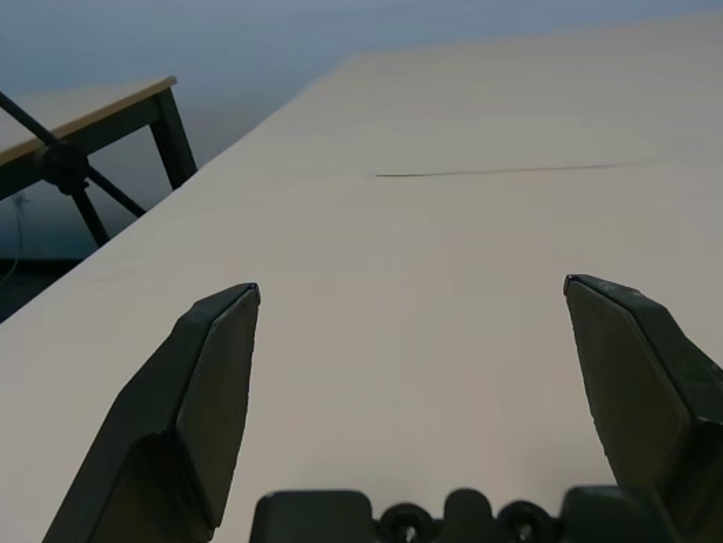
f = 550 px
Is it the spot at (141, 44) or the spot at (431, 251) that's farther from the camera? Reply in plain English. The spot at (141, 44) is further.
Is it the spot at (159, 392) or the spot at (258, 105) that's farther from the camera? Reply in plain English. The spot at (258, 105) is further.
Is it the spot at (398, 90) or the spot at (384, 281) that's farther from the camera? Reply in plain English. The spot at (398, 90) is further.
